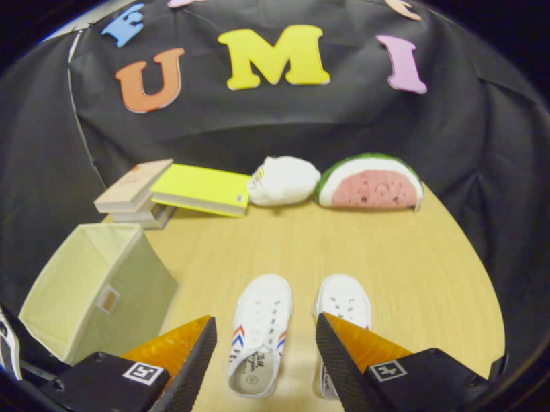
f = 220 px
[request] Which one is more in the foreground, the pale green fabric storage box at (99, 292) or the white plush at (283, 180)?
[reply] pale green fabric storage box
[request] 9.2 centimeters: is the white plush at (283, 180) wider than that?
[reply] yes
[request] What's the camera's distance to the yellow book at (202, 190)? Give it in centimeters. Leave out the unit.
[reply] 53.9
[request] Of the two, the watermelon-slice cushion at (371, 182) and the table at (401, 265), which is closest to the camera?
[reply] table
